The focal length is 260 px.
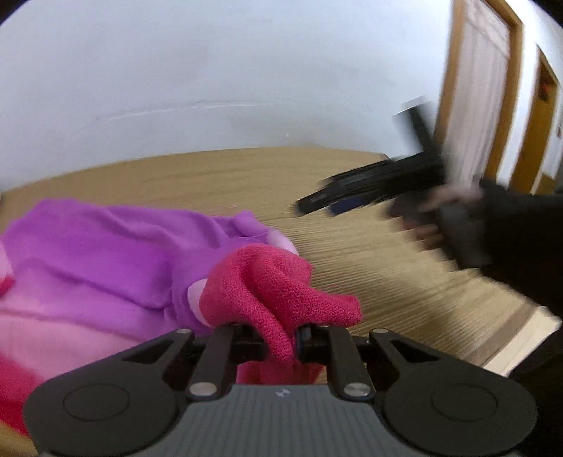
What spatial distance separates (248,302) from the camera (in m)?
0.103

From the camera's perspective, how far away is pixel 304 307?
0.103 m

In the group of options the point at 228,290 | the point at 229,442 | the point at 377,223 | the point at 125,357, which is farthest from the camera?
the point at 377,223

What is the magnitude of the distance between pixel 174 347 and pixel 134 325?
0.239 meters

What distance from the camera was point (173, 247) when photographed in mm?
368

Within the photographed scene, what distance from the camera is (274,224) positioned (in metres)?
0.463

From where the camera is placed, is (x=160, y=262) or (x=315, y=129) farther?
(x=315, y=129)

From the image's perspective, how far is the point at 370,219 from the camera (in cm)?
51.0

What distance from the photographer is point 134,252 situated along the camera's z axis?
1.147 ft

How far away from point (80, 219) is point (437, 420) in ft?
1.826

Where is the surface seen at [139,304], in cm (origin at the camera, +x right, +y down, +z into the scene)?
(-17.5, 8.1, 28.4)

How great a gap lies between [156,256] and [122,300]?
0.289ft

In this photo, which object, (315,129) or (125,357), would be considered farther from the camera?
(315,129)

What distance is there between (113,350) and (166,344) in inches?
9.09

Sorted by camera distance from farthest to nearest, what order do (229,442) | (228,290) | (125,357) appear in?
(228,290) > (125,357) > (229,442)

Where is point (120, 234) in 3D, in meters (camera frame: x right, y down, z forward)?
(-0.270, -0.009, 0.383)

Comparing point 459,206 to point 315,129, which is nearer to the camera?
point 459,206

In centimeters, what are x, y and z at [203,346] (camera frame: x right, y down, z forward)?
(-2.7, 3.8, 8.4)

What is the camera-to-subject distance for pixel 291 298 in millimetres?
104

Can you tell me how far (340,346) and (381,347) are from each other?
14 mm

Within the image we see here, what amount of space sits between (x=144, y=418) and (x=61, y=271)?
0.393 meters

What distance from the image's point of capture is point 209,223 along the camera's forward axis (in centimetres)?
40.5

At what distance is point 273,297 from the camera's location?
106mm
